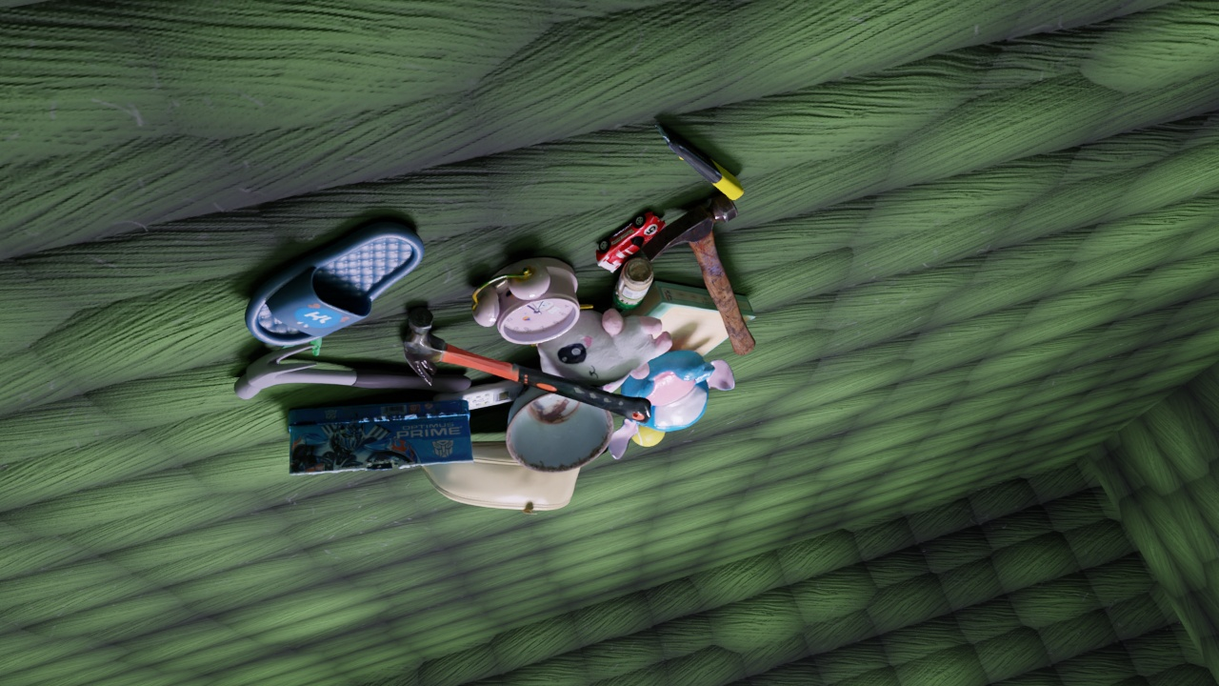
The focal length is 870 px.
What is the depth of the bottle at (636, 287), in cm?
110.0
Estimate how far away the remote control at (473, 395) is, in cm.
129.4
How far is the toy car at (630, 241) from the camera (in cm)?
105.0
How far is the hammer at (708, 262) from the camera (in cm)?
116.1
